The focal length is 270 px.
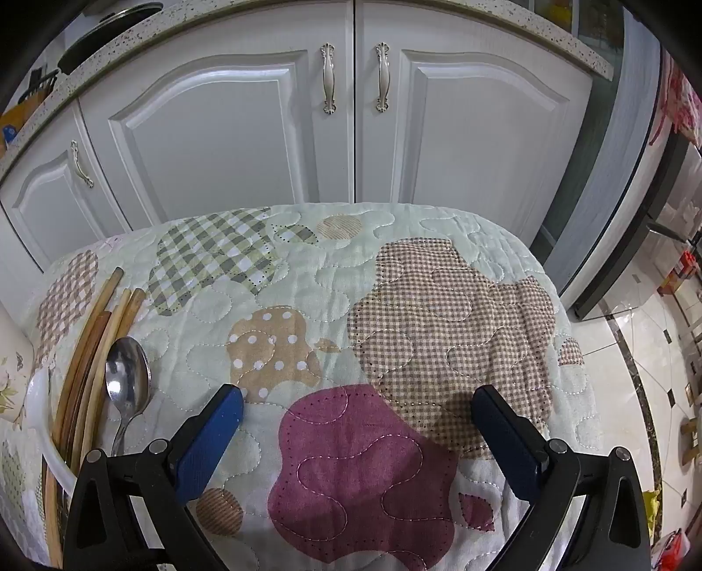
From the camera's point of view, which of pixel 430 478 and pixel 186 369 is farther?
pixel 186 369

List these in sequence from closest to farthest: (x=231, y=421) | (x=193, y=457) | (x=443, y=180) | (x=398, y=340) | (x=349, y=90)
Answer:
(x=193, y=457), (x=231, y=421), (x=398, y=340), (x=349, y=90), (x=443, y=180)

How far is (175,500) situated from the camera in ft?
0.137

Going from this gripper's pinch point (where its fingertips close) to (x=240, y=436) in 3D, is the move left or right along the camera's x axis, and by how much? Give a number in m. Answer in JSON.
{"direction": "left", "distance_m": 0.043}

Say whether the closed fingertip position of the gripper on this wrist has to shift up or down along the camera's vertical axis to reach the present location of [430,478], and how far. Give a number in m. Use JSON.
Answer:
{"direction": "down", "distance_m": 0.022}

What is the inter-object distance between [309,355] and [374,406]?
0.033m

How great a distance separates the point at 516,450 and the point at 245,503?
0.091 metres

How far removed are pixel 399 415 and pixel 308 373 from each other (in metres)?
0.039

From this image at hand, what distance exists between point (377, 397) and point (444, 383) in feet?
0.090

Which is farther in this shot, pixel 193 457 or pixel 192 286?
pixel 192 286

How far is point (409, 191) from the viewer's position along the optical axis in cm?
35.4

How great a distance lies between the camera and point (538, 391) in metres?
0.094

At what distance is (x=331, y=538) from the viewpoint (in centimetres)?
6.5

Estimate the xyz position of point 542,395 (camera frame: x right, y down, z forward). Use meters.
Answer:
(0.082, 0.037, 0.093)

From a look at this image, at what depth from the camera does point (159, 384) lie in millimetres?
95

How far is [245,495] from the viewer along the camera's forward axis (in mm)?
73

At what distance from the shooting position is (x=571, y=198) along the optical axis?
35.1 centimetres

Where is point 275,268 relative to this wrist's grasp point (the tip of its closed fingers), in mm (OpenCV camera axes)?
(-42, -59, 6)

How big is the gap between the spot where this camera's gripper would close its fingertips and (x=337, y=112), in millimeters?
295

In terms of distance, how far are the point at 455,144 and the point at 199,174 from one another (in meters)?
0.344

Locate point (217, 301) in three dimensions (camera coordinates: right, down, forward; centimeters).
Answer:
(-6.8, -0.5, 12.2)

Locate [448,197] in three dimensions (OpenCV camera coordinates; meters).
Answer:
(0.144, -0.173, 0.366)

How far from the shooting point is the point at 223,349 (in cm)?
10.8

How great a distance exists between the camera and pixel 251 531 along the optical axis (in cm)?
6.5

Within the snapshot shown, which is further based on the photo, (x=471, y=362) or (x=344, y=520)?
(x=471, y=362)

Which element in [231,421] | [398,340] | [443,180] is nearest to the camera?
[231,421]

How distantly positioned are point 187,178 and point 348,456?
37.7cm
